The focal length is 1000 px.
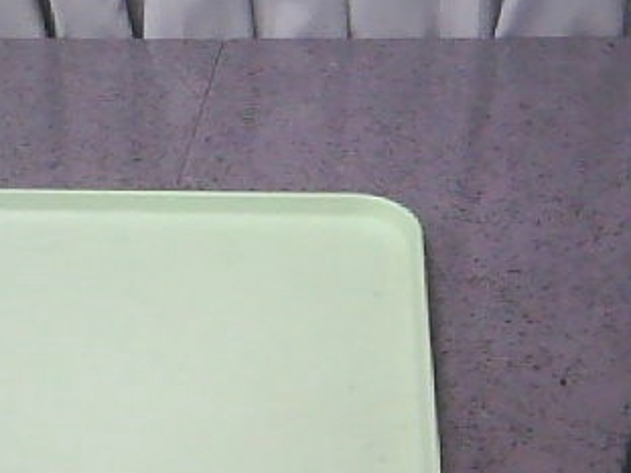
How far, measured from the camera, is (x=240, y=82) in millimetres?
668

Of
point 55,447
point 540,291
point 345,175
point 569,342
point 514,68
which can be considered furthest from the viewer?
point 514,68

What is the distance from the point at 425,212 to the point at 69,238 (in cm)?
18.4

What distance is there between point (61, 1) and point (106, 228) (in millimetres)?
292

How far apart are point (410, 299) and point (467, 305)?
0.088ft

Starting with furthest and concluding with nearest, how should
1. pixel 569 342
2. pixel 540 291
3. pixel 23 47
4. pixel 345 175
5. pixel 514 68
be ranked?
pixel 23 47 > pixel 514 68 > pixel 345 175 > pixel 540 291 > pixel 569 342

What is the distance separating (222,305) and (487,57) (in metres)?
0.33

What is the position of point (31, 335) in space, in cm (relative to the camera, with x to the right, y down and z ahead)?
(-12.5, 4.4, 43.4)

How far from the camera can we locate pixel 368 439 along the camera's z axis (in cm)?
38.8

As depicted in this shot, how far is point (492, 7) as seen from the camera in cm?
73.8

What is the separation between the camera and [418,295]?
45.1 cm

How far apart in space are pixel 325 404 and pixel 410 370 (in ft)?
0.14

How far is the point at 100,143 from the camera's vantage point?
598 mm

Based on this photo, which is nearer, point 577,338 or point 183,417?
point 183,417

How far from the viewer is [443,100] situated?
0.64m

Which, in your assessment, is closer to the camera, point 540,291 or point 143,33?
point 540,291

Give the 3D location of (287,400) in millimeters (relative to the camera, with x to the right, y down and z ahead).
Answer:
(-12, 67, 405)

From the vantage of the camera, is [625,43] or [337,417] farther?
[625,43]

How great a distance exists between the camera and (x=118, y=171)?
1.864 ft

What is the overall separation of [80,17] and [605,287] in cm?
44.7

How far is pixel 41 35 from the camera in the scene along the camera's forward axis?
0.75 meters

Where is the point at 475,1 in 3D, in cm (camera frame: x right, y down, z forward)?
(11.4, -16.8, 73.0)

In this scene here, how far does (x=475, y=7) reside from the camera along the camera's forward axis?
2.402 feet
